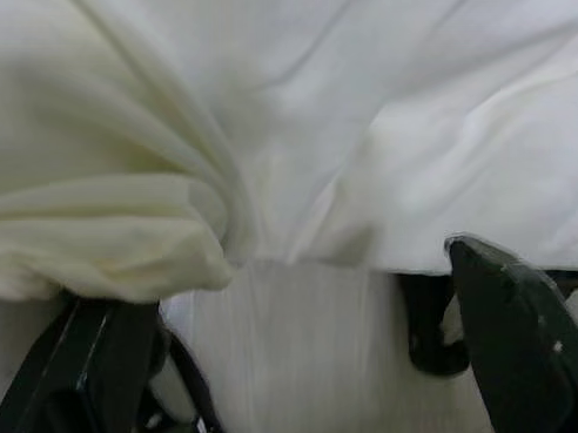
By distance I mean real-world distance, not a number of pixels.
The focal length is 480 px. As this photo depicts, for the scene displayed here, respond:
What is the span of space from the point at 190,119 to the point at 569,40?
0.384ft

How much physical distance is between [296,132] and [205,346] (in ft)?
1.499

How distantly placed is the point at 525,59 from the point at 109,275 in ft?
0.410

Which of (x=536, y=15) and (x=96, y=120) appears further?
(x=536, y=15)

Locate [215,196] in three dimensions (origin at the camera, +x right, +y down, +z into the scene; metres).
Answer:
(-0.014, -0.004, 0.089)

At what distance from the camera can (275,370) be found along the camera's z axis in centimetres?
54.6

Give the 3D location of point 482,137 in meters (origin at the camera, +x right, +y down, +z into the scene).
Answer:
(0.058, -0.024, 0.144)

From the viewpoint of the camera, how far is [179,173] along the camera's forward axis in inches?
3.20

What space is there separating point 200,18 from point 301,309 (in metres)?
0.500

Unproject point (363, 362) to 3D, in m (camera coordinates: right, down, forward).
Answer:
(0.089, 0.175, 0.578)

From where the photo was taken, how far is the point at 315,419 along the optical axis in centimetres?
55.2

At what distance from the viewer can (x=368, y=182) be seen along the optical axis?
0.133 m

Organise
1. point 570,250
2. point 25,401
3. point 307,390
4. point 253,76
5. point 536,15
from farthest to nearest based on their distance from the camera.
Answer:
point 307,390, point 570,250, point 536,15, point 253,76, point 25,401

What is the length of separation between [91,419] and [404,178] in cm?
10.0

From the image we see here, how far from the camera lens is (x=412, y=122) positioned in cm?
13.1

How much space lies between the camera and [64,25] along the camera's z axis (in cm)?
7.3

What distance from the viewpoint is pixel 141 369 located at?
8.2 cm

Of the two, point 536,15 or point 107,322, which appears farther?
point 536,15

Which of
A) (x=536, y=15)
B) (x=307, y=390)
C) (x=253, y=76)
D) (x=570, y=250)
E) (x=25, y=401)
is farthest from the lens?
(x=307, y=390)

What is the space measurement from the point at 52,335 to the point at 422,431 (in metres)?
0.599

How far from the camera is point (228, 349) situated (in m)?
0.532

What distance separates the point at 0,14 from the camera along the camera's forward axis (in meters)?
0.071

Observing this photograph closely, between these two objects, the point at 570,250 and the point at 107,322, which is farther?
the point at 570,250
